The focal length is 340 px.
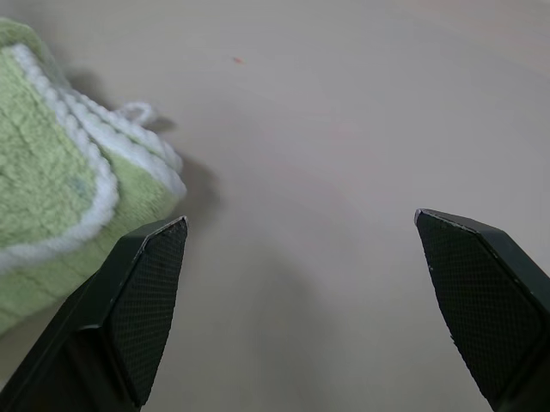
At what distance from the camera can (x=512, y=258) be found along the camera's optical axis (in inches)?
2.63

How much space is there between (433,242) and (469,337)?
1.02 inches

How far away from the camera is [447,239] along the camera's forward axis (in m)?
0.085

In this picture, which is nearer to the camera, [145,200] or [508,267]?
[508,267]

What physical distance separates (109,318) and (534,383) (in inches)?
3.01

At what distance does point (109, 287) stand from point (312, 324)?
0.093 metres

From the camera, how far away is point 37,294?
0.407 ft

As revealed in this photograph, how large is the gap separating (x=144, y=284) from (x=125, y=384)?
19 millimetres

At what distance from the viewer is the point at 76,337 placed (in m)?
0.056

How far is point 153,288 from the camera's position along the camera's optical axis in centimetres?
7.4

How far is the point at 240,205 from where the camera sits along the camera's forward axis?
0.175 m

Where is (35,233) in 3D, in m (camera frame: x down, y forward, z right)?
(0.011, 0.127, -0.089)

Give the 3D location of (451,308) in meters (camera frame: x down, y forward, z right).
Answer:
(0.025, 0.082, 0.044)

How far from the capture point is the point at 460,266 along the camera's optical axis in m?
0.079

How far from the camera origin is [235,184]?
184 mm

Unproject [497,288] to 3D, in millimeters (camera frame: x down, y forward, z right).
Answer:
(16, 67, 45)

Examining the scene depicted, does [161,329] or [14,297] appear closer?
[161,329]

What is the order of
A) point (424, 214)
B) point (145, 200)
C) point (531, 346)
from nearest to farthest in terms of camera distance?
point (531, 346), point (424, 214), point (145, 200)

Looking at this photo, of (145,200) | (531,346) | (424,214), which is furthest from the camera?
(145,200)

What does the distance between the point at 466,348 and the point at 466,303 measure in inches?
0.39

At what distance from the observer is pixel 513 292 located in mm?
62
